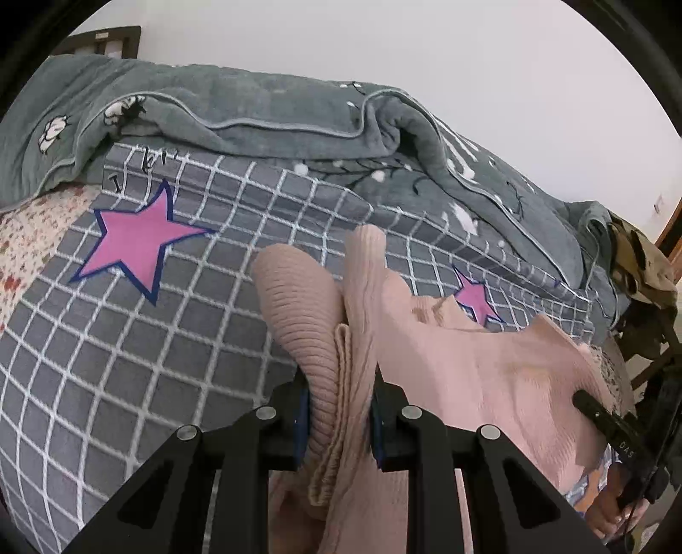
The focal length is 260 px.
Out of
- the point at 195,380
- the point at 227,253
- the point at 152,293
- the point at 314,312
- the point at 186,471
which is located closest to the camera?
the point at 186,471

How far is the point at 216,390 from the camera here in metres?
0.176

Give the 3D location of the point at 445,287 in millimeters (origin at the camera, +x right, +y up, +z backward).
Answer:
(155, 12, -353)

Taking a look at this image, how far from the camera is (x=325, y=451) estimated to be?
88mm

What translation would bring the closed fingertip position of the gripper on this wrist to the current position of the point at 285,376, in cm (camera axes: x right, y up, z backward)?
(-4.2, -3.3, -7.8)

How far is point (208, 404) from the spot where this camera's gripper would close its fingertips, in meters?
0.112

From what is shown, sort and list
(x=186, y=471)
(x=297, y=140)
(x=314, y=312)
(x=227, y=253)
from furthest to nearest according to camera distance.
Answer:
(x=297, y=140), (x=227, y=253), (x=314, y=312), (x=186, y=471)

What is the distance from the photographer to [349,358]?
0.102 m

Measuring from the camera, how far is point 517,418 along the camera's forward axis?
180 millimetres

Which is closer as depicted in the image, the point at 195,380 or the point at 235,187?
the point at 195,380

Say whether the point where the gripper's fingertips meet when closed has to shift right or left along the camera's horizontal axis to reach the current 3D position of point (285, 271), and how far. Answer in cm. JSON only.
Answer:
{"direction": "left", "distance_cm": 2.5}

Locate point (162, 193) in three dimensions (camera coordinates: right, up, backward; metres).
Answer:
(-0.230, 0.135, -0.270)

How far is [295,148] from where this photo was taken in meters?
0.318

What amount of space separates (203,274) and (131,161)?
7.90 inches

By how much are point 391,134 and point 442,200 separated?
13.1cm

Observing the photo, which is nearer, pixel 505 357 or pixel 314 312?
pixel 314 312

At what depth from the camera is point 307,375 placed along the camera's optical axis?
99 millimetres

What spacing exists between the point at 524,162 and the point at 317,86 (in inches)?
26.89

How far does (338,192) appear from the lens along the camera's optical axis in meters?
0.327

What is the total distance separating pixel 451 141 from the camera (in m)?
0.432

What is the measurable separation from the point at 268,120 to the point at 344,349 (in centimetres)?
34.1

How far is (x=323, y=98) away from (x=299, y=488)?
46.7 cm

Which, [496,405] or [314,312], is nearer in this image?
[314,312]

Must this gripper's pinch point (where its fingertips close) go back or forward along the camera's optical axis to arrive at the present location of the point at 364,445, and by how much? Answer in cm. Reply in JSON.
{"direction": "back", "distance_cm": 4.3}

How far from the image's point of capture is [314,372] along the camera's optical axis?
0.099 meters

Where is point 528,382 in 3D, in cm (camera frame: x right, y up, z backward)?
(19.8, -8.9, -20.7)

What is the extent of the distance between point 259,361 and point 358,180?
10.88 inches
